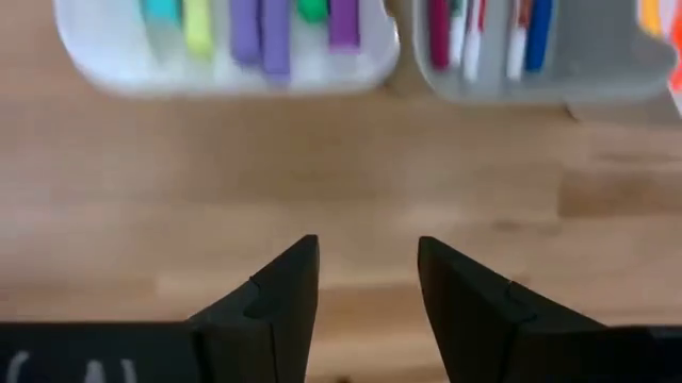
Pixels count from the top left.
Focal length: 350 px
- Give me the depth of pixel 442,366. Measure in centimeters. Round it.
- 28 centimeters
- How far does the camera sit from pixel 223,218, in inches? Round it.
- 9 inches
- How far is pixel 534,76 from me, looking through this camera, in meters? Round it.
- 0.24 meters
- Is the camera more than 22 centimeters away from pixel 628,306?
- yes
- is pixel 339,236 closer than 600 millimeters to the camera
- yes
